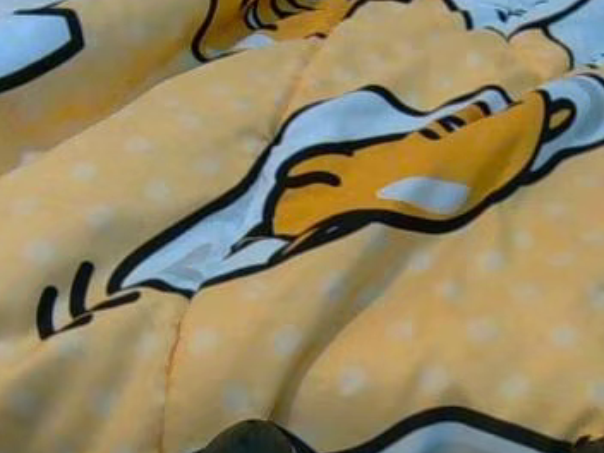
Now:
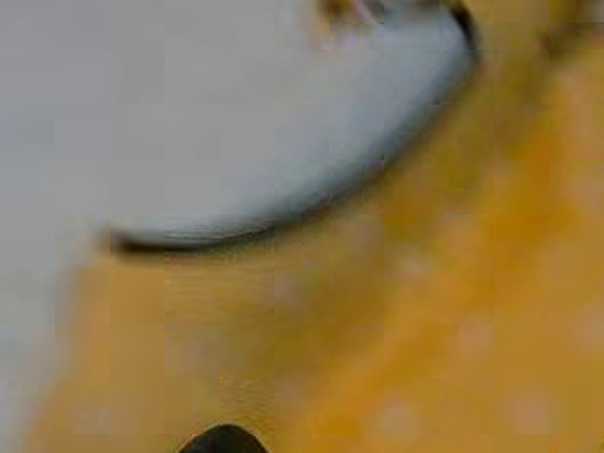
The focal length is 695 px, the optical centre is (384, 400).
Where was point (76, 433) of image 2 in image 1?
out of view
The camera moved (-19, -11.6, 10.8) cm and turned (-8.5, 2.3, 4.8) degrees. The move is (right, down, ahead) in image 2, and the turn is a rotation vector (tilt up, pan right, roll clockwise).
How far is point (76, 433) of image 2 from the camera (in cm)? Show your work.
Same point in image 1: out of view, so can't triangulate
Depth by eye: about 14.7 cm
